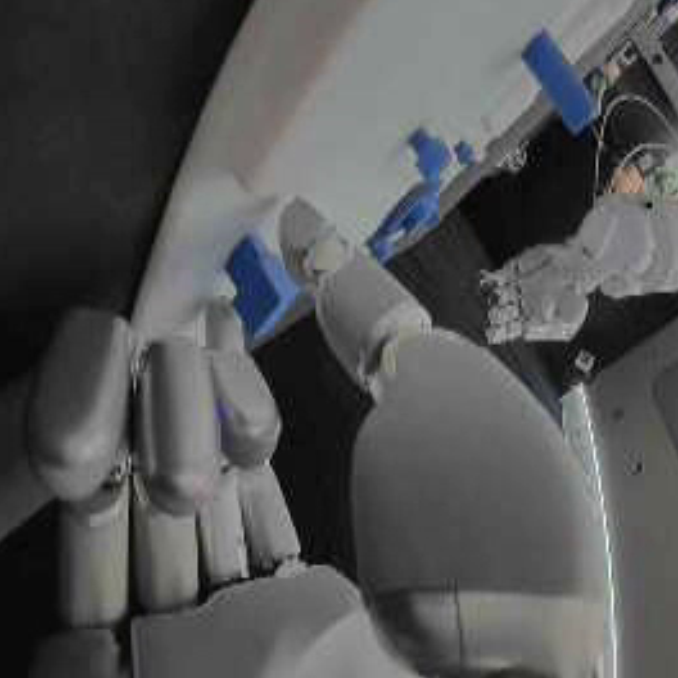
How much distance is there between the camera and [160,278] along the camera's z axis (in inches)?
3.83

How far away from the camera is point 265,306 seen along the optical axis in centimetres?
11.9

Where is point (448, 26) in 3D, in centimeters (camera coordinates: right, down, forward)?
(2.8, -6.2, 7.1)

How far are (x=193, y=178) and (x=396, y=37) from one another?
0.174 ft

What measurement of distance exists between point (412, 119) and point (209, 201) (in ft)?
0.235

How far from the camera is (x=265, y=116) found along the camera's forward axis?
0.216 feet

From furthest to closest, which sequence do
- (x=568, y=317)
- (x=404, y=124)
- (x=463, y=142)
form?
(x=568, y=317), (x=463, y=142), (x=404, y=124)

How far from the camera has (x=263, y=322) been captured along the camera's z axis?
0.395 feet

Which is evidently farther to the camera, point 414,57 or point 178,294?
point 178,294

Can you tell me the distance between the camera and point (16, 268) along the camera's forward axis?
2.17 inches

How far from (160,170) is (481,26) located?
0.094 m

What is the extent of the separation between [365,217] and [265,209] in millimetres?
125

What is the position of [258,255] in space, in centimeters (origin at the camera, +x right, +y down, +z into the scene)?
(-2.8, -2.4, 11.8)

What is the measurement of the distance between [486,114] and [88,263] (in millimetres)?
247

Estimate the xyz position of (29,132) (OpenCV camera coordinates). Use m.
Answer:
(-0.051, -0.029, 0.040)

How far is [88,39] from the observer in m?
0.038

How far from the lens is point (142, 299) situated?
0.334 feet

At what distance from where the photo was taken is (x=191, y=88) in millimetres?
63

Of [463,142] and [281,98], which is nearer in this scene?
[281,98]

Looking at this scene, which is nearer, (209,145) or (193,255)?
(209,145)

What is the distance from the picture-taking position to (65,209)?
5.8 centimetres

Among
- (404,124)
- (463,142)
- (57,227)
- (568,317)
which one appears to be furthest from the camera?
(568,317)

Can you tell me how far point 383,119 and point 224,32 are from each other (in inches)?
2.01
